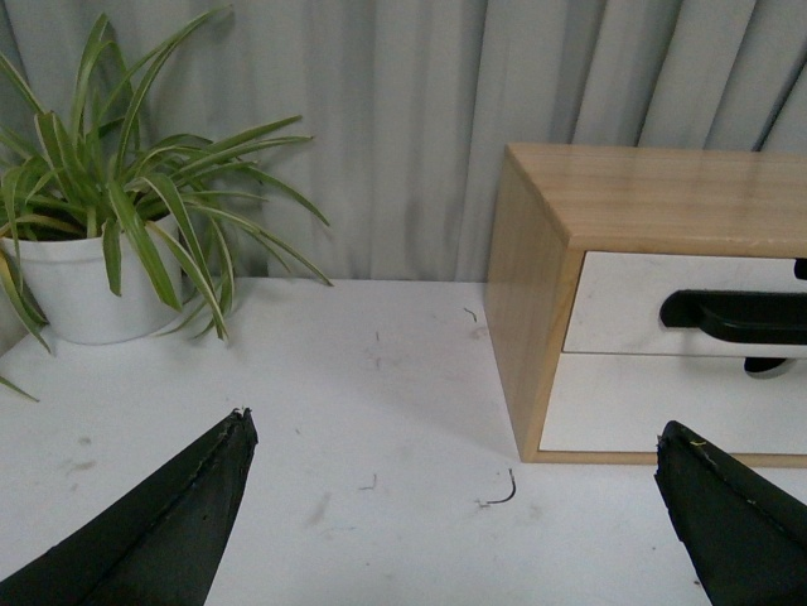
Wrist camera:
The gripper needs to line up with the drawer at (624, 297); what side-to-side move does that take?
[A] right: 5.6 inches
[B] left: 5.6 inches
A
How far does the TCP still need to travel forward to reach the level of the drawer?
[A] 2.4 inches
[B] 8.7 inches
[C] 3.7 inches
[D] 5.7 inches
B
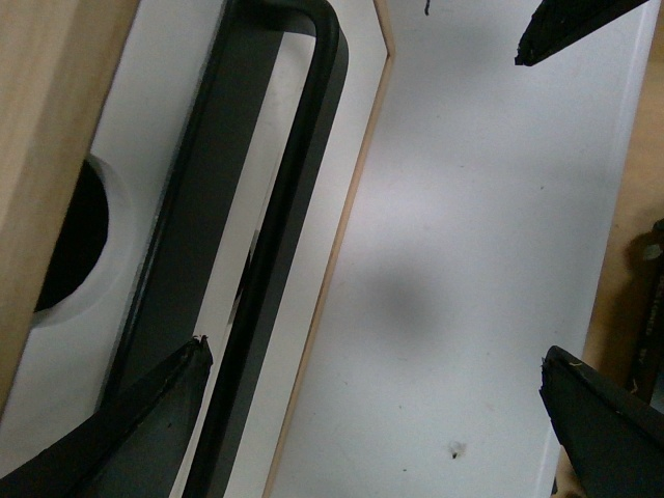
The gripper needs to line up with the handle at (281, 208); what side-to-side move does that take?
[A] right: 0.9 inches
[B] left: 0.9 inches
B
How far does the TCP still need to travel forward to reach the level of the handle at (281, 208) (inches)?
1.1 inches
